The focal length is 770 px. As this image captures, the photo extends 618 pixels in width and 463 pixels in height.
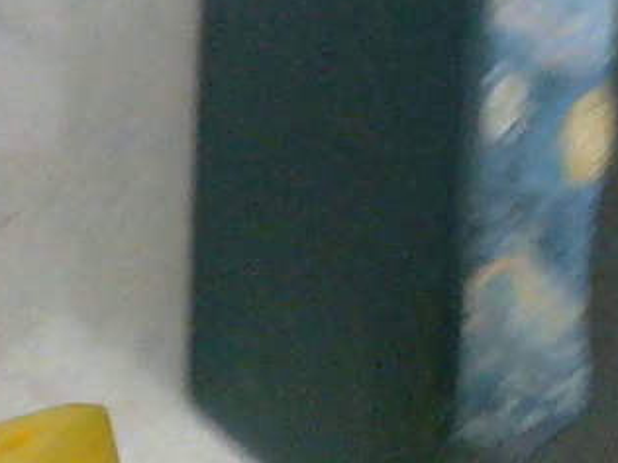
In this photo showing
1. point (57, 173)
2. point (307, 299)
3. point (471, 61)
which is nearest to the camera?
point (471, 61)

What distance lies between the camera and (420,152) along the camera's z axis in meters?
0.088

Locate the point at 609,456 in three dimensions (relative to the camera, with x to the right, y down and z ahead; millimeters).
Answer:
(42, 31, 106)

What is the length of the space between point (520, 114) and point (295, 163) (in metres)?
0.039

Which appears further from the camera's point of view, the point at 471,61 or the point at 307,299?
the point at 307,299

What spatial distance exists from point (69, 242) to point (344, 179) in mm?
57

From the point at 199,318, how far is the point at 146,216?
21 mm

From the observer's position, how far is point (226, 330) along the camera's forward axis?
5.42 inches

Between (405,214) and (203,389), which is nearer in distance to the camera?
(405,214)

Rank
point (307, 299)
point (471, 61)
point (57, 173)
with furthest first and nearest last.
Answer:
point (57, 173), point (307, 299), point (471, 61)

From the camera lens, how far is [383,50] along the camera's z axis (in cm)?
9.4

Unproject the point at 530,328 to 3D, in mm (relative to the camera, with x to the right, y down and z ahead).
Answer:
(27, 12, 93)

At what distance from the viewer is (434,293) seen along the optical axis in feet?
0.290

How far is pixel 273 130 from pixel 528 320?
0.161 ft

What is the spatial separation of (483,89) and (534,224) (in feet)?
0.060

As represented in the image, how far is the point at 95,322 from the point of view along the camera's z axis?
0.142m

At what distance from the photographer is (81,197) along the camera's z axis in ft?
0.447

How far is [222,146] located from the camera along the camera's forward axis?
13.4 cm

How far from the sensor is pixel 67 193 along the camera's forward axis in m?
0.135

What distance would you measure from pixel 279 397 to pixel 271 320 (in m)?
0.012

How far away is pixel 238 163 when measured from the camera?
5.13 inches

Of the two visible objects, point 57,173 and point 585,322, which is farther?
point 57,173

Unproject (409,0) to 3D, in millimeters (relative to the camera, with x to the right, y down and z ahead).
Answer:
(12, -27, 88)
